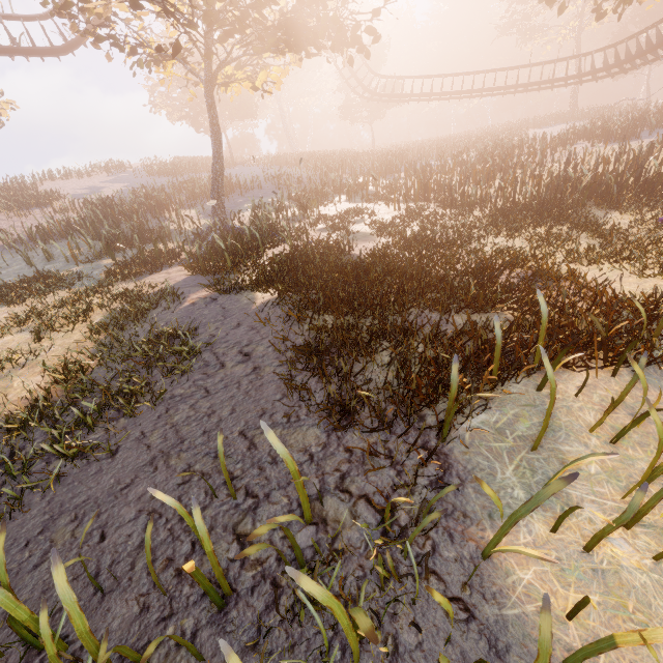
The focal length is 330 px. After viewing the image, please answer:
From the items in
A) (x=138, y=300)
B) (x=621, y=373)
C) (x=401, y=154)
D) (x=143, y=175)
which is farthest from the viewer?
(x=143, y=175)

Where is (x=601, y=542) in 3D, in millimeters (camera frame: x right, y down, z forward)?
(2261, 1766, 2777)

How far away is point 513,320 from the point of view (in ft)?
17.7

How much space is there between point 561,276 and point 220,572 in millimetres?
7901

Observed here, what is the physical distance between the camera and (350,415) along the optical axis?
4125 mm

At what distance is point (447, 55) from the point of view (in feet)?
258

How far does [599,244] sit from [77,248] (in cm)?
1930

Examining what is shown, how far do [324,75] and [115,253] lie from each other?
53574 millimetres

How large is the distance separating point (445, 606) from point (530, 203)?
537 inches

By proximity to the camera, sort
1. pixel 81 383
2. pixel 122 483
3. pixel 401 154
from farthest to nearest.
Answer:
pixel 401 154 > pixel 81 383 > pixel 122 483

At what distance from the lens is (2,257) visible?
14.3 meters

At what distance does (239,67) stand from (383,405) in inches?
699

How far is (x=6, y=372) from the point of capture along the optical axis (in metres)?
6.78

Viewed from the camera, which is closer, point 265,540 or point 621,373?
point 265,540

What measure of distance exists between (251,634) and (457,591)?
4.96ft

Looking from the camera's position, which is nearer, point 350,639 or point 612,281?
point 350,639

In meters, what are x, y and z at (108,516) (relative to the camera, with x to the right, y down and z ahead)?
(-2.28, 1.89, 3.38)

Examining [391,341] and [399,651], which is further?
[391,341]

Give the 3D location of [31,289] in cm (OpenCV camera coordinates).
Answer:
(-1012, -142, 1119)

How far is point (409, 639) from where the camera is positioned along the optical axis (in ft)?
7.29

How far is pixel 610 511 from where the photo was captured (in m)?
2.99

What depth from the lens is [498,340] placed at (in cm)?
403

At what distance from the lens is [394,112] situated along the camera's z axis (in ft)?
232
